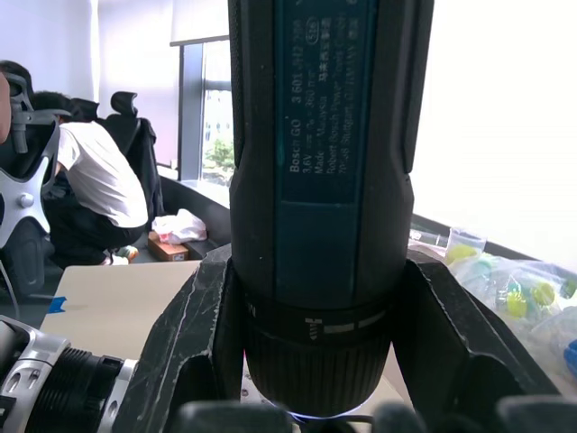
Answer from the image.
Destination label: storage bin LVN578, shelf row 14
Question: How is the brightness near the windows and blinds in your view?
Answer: Very bright, washed out

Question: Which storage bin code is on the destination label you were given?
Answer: The storage bin code is LVN578.

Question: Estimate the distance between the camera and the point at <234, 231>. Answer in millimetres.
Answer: 70 millimeters.

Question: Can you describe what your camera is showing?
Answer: A dark Bosch GO electric screwdriver is held upright between black gripper fingers above a table, with a person in a white shirt bending down near office chairs and bright windows behind.

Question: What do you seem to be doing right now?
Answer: Holding a power tool

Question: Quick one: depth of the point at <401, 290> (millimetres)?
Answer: 78 millimeters.

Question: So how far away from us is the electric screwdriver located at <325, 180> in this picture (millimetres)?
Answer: 60 millimeters.

